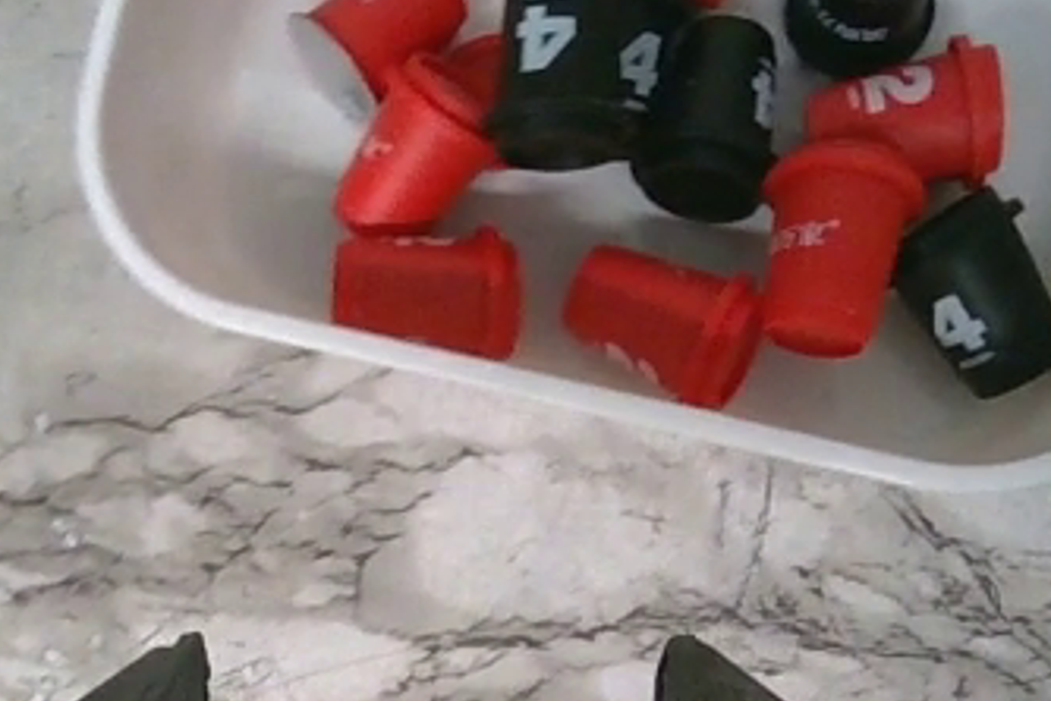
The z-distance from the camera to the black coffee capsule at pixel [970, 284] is 285mm.
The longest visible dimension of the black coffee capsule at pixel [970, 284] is 46mm.
